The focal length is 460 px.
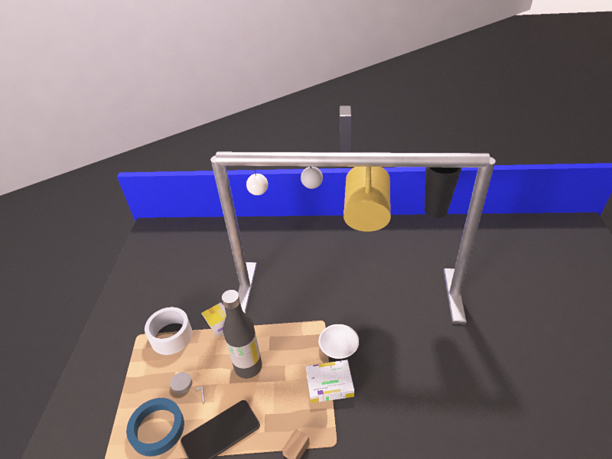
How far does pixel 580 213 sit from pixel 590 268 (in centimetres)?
21.8

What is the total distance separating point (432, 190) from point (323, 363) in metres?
0.411

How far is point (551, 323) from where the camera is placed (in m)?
1.025

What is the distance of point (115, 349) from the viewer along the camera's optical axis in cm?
103.9

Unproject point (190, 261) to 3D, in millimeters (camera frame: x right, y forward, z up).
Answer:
(-309, 1231, -85)

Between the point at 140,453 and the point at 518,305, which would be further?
the point at 518,305

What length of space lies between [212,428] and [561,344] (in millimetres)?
741

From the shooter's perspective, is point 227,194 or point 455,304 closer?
point 227,194

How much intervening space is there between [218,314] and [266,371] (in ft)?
0.642

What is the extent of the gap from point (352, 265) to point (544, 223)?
548 mm

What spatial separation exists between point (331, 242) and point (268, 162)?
44.0cm

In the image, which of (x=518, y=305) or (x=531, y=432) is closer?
(x=531, y=432)

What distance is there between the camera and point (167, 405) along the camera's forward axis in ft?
2.962

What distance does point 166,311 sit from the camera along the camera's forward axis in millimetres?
1049

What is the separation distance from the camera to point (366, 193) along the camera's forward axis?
867 millimetres

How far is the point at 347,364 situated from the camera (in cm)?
94.5

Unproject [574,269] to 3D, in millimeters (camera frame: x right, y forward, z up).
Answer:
(659, 1136, -99)

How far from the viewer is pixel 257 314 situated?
3.574 ft

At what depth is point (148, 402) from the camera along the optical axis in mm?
910

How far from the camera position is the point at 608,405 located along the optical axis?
883 mm

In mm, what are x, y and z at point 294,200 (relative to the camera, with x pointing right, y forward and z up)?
(-31, 1305, 83)
